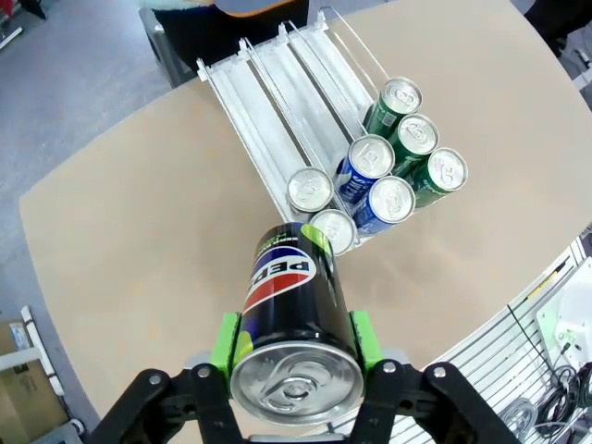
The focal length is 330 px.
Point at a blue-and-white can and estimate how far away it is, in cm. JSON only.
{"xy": [389, 203], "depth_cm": 34.7}
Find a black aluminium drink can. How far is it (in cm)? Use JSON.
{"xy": [297, 374], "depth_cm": 10.5}
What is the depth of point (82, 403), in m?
1.257
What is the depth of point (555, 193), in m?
0.499
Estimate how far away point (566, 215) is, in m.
0.494
